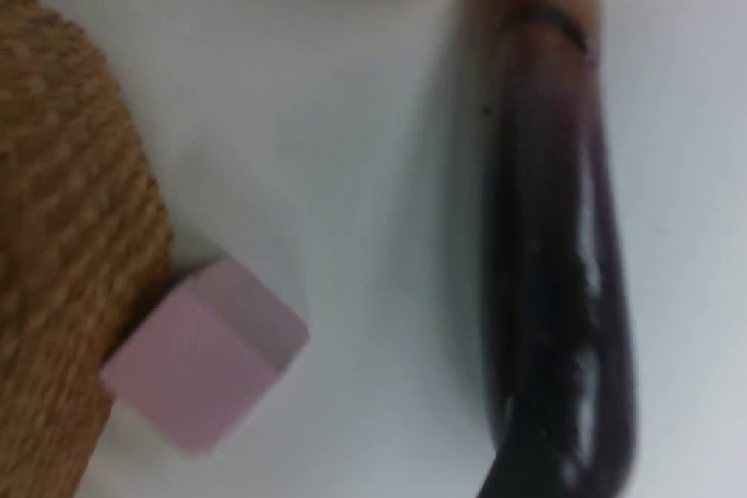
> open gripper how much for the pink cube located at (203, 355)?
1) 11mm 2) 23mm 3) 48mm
3
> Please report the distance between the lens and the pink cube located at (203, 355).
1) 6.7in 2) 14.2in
1
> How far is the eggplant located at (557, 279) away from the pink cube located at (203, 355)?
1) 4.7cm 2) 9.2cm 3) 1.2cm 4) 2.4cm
2
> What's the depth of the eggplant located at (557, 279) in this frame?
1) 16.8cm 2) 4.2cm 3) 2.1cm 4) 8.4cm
1
